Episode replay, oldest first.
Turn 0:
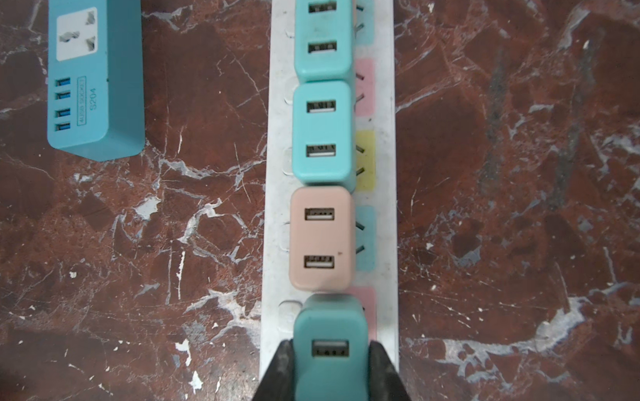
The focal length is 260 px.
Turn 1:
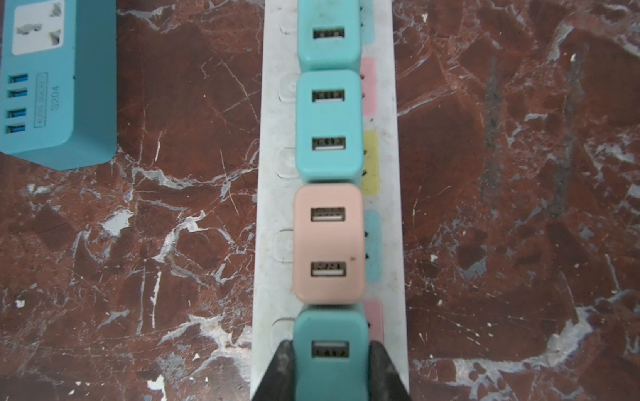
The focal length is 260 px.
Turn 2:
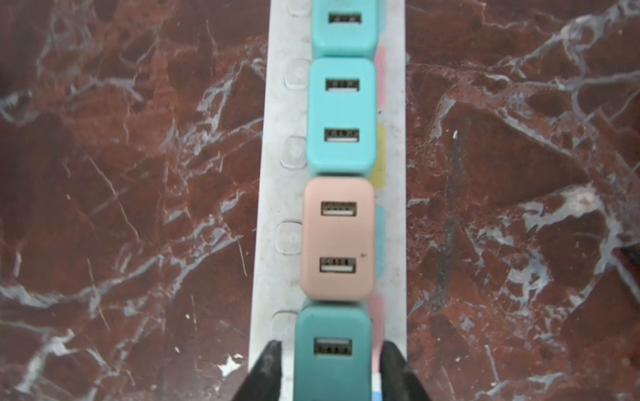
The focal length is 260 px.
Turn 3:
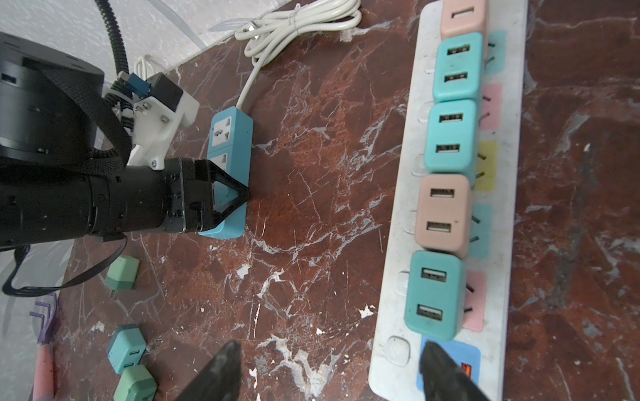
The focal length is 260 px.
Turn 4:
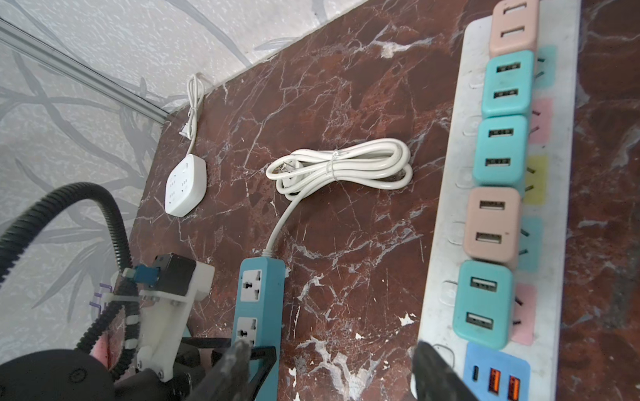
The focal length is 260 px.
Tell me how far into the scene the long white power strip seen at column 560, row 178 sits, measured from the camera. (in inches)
6.6 inches
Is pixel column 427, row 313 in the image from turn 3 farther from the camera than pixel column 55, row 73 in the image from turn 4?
no
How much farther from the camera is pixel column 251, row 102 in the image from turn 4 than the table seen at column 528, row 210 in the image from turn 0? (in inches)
13.2 inches
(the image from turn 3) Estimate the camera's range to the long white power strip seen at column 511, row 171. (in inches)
6.6 inches
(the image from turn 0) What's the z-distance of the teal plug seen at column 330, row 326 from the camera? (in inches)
3.1 inches
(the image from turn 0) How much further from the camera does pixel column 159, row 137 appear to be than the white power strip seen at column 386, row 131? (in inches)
2.4 inches
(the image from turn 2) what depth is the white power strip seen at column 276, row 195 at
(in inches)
5.4 inches
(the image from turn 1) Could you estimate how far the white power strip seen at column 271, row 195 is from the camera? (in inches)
5.7 inches
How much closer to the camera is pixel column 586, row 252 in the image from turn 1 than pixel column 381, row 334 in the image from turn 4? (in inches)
3.3 inches
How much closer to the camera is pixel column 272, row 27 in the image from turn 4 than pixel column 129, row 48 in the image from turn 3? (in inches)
2.9 inches
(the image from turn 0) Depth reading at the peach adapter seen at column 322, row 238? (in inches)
4.2 inches
